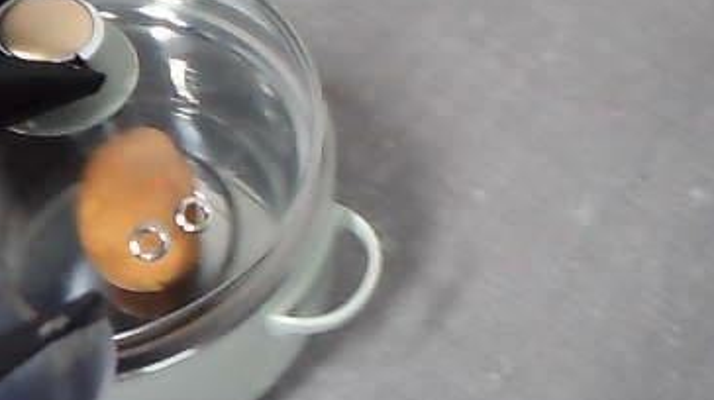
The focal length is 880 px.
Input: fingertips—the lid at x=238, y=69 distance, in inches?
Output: around 15 in
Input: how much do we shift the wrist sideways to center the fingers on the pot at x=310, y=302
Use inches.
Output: left by 2 in
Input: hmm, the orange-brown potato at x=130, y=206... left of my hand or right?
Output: left
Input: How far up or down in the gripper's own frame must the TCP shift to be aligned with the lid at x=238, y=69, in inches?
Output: down by 3 in
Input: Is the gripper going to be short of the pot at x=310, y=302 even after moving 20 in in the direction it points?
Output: no
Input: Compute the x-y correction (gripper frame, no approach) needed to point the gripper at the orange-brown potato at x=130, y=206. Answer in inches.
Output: left by 6 in and down by 5 in
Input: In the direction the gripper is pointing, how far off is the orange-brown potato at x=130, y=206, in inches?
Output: around 12 in
